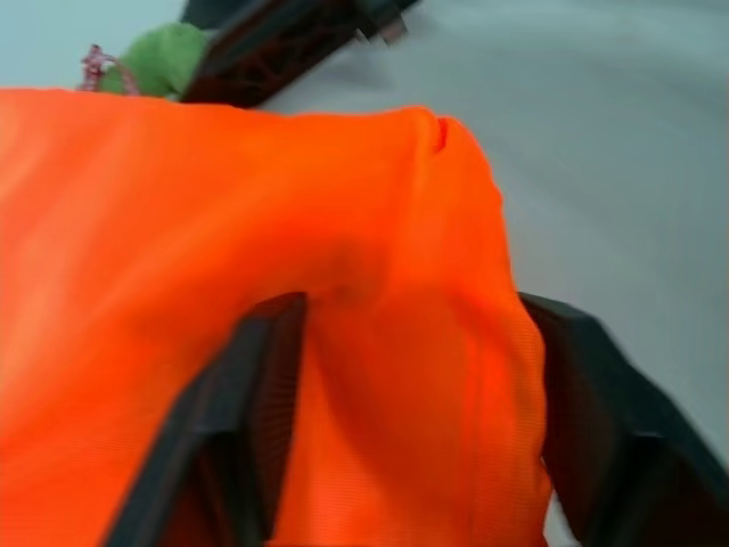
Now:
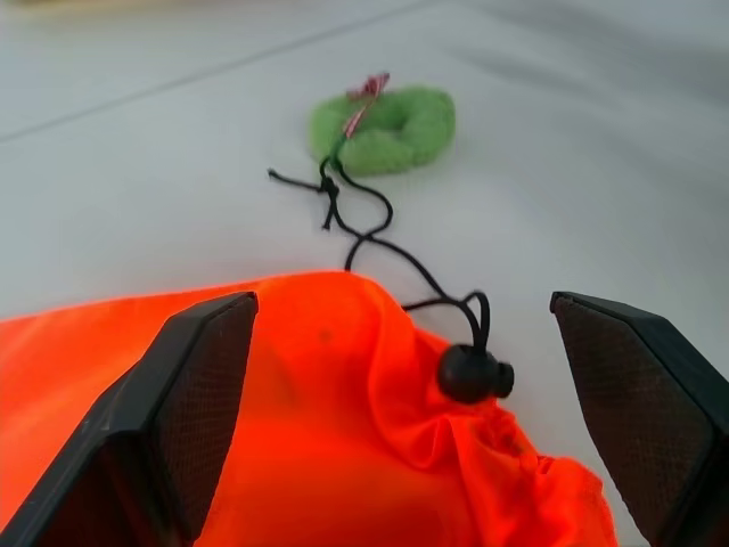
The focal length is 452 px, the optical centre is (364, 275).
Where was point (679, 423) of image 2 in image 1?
on the gripper
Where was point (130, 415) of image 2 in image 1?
on the gripper
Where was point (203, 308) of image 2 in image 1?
on the gripper
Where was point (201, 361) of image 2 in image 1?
on the gripper
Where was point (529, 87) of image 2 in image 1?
out of view
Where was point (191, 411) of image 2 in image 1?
on the gripper
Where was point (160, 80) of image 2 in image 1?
out of view
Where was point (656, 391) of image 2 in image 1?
on the gripper
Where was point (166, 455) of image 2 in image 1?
on the gripper
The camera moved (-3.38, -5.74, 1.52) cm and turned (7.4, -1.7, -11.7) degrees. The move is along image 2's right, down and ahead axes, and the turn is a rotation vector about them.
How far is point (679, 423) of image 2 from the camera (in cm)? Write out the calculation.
Match in image 1: it moves with the camera, so can't triangulate
Estimated depth ≈ 6.3 cm
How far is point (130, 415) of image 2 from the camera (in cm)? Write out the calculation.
Match in image 1: it moves with the camera, so can't triangulate
Estimated depth ≈ 5.9 cm
